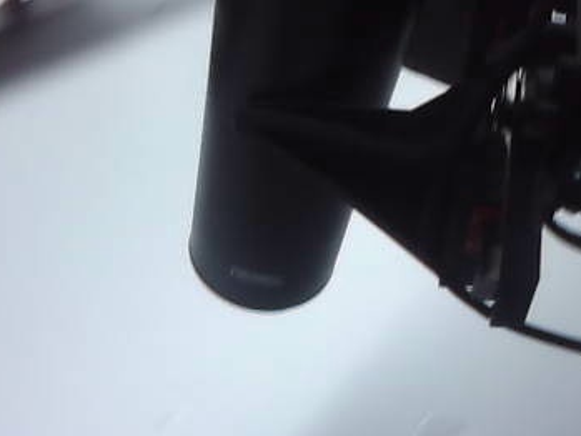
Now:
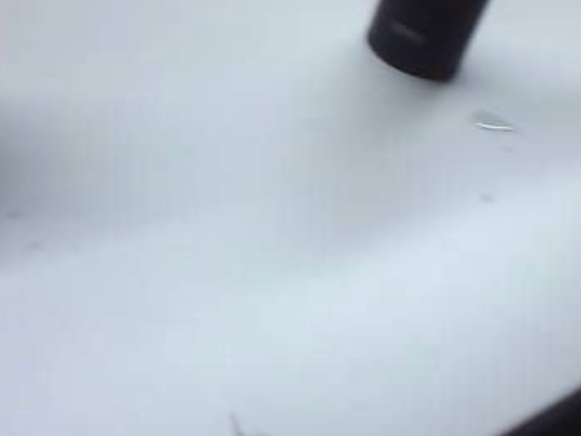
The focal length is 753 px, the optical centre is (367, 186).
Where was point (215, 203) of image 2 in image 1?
out of view
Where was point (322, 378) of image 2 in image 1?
out of view
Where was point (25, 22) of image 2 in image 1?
out of view
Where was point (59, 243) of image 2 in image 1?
out of view
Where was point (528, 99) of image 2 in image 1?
[462, 350]
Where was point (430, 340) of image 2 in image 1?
out of view
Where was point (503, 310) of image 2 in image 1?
out of view
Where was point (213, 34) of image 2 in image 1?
out of view
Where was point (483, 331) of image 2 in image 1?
out of view
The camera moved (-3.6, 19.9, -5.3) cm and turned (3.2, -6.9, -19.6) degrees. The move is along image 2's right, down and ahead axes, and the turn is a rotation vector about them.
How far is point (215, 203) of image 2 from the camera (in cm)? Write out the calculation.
Match in image 1: out of view, so can't triangulate
Depth ≈ 32.2 cm
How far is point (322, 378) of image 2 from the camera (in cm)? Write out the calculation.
Match in image 1: out of view, so can't triangulate
Depth ≈ 27.1 cm
